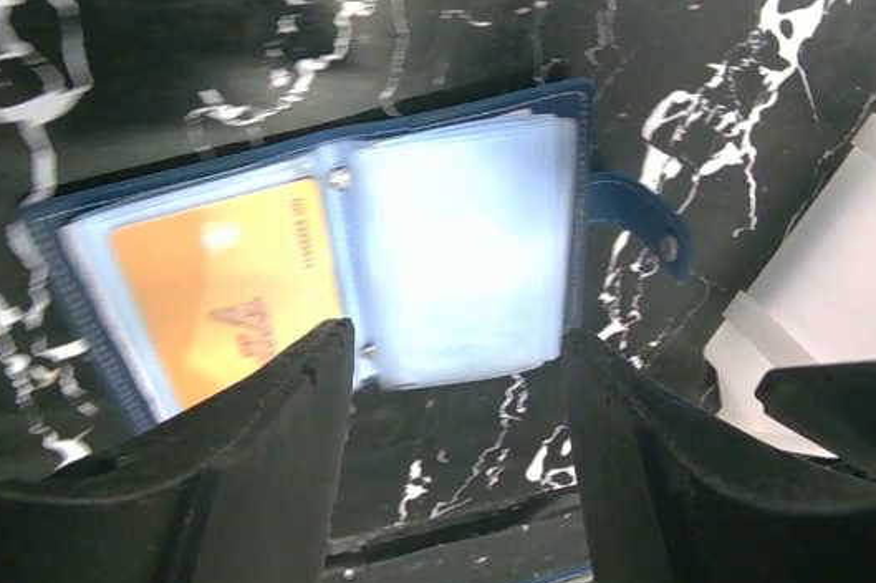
- Along the gripper's pointing direction, would the navy blue folding card holder at pixel (x=466, y=194) lie beyond a 20 cm advance? Write 1 for yes and 0 for no.
- 0
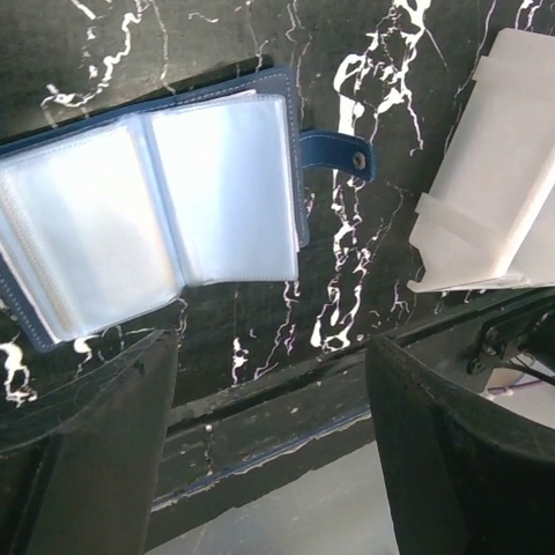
- Along the gripper's pointing direction, would the navy blue case at pixel (x=324, y=149) lie beyond a 40 cm advance? Write 1 for yes and 0 for no.
- 0
